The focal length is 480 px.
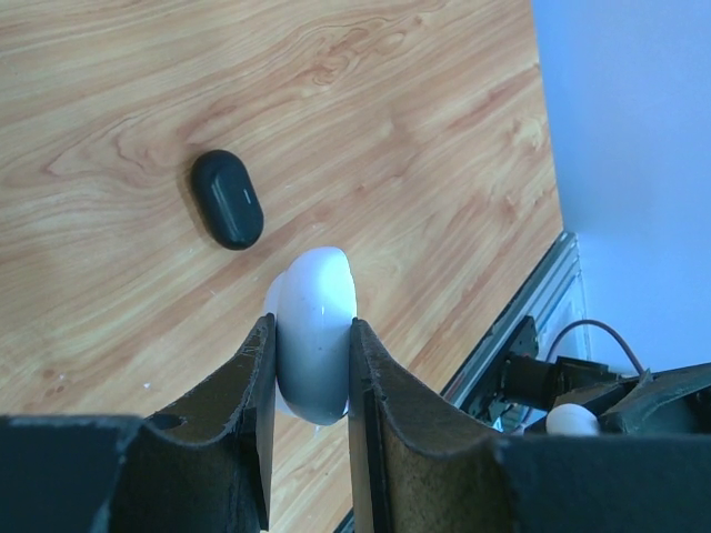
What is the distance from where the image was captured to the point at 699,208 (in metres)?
0.69

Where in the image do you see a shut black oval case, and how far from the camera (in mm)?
(227,199), 301 mm

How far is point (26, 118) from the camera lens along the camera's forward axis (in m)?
0.23

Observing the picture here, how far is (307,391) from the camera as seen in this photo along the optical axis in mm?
129

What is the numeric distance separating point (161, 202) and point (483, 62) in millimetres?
432

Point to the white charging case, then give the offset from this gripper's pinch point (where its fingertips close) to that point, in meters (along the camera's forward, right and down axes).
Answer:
(318,291), offset (-0.014, 0.002, -0.012)

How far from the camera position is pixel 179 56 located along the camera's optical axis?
29.1 cm

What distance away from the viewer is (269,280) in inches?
14.09

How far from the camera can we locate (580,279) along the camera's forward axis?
0.86m

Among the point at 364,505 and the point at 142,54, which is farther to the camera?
the point at 142,54

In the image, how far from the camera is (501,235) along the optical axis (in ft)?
2.08

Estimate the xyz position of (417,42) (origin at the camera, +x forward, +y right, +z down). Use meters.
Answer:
(0.470, 0.059, -0.216)

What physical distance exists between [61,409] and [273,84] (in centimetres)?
25.4

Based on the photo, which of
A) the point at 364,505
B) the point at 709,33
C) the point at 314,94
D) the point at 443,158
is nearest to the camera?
the point at 364,505

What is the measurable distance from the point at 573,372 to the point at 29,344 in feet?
1.78

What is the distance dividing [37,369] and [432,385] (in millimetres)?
400

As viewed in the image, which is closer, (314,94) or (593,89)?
(314,94)

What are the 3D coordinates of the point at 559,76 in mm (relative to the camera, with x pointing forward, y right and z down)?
(693, 284, -267)

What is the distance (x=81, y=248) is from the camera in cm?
25.6
